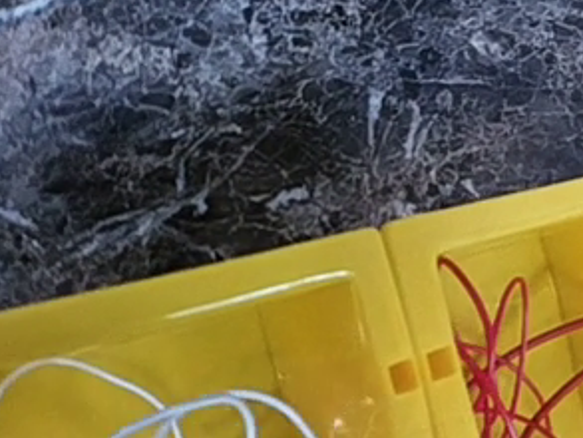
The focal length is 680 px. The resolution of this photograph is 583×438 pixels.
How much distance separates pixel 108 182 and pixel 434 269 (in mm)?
113

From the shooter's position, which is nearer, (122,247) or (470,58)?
(122,247)

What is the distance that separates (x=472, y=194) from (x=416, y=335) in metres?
0.121

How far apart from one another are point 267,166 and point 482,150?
3.56 inches

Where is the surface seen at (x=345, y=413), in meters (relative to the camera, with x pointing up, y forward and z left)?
(-0.049, 0.169, -0.014)

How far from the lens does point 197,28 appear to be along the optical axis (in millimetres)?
238

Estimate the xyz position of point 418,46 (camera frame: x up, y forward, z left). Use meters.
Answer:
(0.069, 0.267, -0.052)

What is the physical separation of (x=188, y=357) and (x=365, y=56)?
0.431ft

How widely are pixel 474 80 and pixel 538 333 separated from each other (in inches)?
4.15

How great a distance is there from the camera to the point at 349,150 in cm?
24.7

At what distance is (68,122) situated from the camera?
0.216 m

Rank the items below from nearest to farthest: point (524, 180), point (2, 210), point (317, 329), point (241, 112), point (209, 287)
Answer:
point (209, 287)
point (317, 329)
point (2, 210)
point (241, 112)
point (524, 180)

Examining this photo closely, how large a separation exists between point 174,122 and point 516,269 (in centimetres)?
13.9

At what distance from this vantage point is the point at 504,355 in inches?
9.34

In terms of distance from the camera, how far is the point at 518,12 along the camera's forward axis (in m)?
0.290

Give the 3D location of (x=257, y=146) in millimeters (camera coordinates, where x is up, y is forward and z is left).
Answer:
(25, 236, 12)

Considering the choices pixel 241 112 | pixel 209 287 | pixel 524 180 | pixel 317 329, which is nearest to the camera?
pixel 209 287

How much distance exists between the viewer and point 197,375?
209 mm

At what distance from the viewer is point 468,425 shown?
0.150 m

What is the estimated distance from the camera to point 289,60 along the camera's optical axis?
0.247m

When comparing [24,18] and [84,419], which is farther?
[24,18]

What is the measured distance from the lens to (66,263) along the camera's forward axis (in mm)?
207

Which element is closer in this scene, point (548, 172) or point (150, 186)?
point (150, 186)
